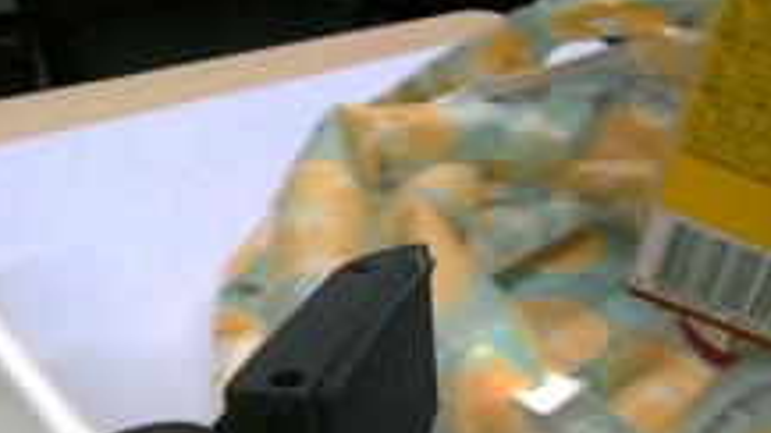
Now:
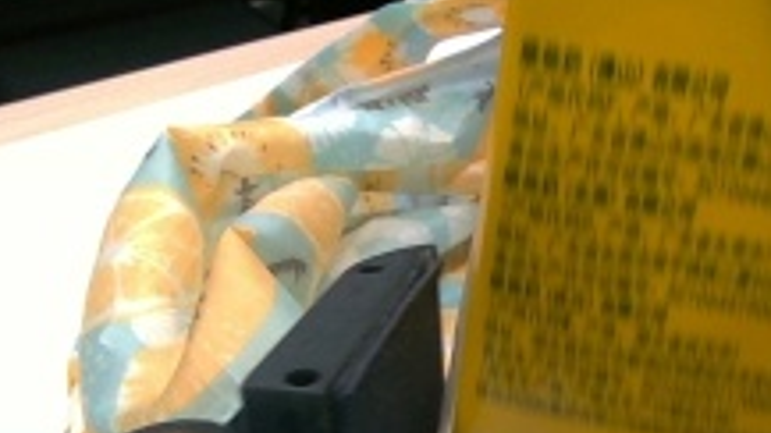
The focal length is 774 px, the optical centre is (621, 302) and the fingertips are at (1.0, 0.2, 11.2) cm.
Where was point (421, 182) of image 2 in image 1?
[532, 176]
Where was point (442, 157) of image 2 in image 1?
[557, 154]
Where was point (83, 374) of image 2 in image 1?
[265, 320]
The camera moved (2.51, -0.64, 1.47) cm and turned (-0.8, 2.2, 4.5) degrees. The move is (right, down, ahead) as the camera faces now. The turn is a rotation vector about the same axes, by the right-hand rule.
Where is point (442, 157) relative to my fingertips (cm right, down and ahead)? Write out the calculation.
In image 1: (557, 154)
Lens distortion: small
Without the rotation = (557, 154) rotated by (0.8, -2.2, -4.5) degrees = (515, 149)
Shift in x = 515 - 442 = 73 px
Pixels from centre = 515 - 621 = -106 px
Depth = (focal length · move right - pixels from centre · move ahead) / shift = (774 · 2.51 - (-106) · 1.47) / 73 = (1942.74 - (-155.82)) / 73 = 2098.56 / 73 = 28.7 cm
Right of the camera = (x - centre x) · depth / focal length = (442 - 621) · 28.7 / 774 = -6.6 cm
Down from the camera = (y - centre y) · depth / focal length = (157 - 302) · 28.7 / 774 = -5.4 cm
Offset = (right, down, depth) - fingertips = (-6.6, -5.4, 28.7) - (1.0, 0.2, 11.2) = (-7.6, -5.6, 17.5) cm
Between the fingers? no
